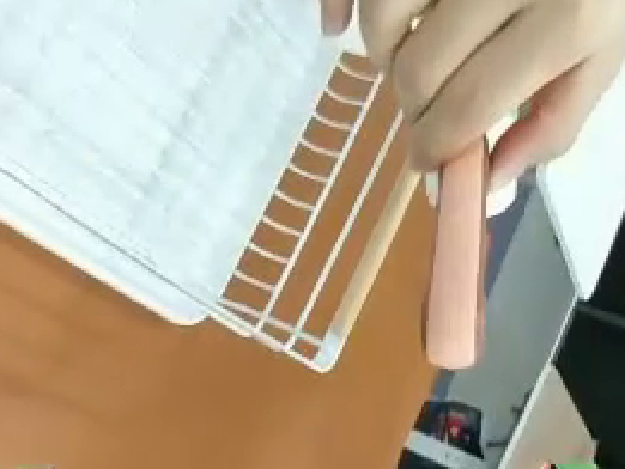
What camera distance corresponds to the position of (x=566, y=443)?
8.002 feet

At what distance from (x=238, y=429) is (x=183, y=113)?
32.9 cm

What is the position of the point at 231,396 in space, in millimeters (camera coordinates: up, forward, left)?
(-147, 777, 74)

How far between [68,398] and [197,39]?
275 mm

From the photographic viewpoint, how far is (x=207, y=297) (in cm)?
69.0

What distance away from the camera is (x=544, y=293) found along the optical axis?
4.846 m

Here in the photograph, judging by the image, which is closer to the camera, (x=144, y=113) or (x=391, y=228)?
(x=144, y=113)

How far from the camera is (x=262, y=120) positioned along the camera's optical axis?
70.0 centimetres

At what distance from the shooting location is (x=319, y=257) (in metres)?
0.837

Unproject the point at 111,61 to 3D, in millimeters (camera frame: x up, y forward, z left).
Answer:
(113, 548, 131)

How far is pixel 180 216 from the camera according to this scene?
650mm

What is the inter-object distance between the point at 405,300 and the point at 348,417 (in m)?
0.158

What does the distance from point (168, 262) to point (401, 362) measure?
51.1 cm

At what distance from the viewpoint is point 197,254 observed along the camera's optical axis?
2.220 feet

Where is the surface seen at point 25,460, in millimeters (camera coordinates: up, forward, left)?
(-160, 579, 204)

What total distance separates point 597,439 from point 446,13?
16.909 ft

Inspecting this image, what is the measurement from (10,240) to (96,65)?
0.409ft

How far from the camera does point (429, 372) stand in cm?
118.5

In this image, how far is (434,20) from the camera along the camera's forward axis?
1.063ft
